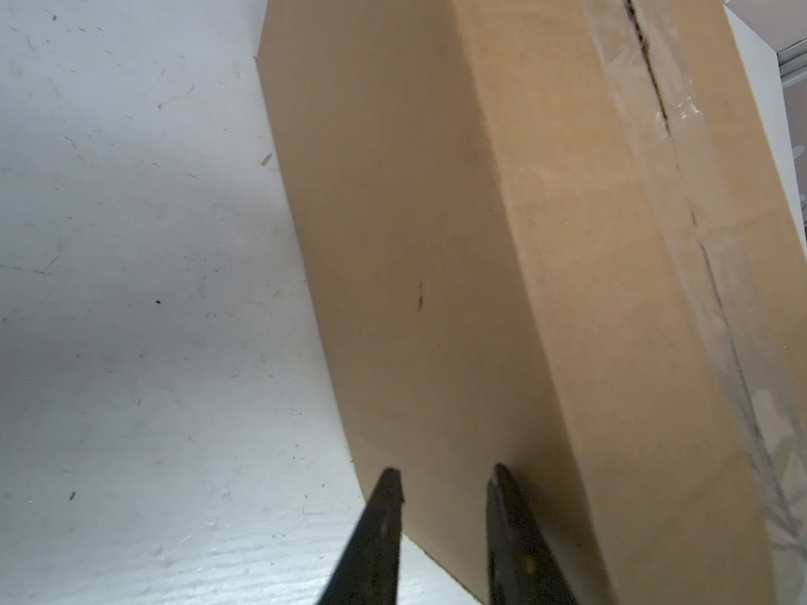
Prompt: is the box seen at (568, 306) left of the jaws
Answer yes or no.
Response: no

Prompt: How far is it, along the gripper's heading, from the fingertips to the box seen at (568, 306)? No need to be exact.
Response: 0.01m along the approach axis.

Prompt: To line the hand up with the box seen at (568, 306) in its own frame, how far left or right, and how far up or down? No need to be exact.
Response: It's 0.03m to the right and 0.04m up.

